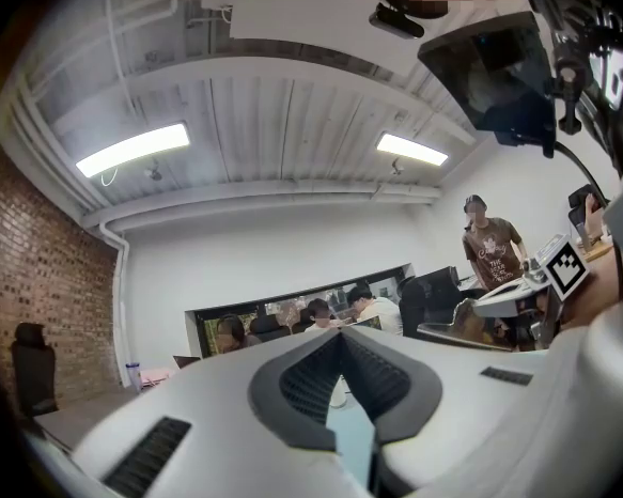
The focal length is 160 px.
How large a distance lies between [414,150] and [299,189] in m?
1.21

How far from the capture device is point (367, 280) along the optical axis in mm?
2174

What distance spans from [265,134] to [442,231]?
2963 millimetres

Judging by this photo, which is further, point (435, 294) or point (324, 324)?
point (324, 324)

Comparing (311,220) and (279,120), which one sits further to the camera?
(311,220)

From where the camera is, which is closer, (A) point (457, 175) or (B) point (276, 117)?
(B) point (276, 117)

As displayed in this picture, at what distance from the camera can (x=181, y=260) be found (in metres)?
1.66

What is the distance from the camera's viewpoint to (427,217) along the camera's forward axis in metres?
2.43

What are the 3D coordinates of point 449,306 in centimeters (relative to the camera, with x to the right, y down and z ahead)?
(54.1, 22.9, 48.8)

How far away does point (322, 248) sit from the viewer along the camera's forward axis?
6.916 feet

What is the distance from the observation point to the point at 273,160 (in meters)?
1.69

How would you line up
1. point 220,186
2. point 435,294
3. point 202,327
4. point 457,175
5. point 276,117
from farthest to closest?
point 457,175, point 202,327, point 220,186, point 276,117, point 435,294

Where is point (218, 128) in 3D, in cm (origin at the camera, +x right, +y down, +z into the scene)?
(-86.3, -108.7, 117.3)

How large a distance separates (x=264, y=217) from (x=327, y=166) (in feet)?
3.48

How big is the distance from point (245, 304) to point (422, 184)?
332.9cm

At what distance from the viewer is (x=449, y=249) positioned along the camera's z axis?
216.3cm

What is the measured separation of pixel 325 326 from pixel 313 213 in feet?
4.97

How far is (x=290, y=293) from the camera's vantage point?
6.049 ft

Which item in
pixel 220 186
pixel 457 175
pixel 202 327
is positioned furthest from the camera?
pixel 457 175

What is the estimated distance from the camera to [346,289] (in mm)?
2083

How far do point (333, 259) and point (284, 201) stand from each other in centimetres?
95.7

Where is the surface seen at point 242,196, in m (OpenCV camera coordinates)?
(-0.684, -0.516, 1.491)

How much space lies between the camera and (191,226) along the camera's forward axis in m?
1.83
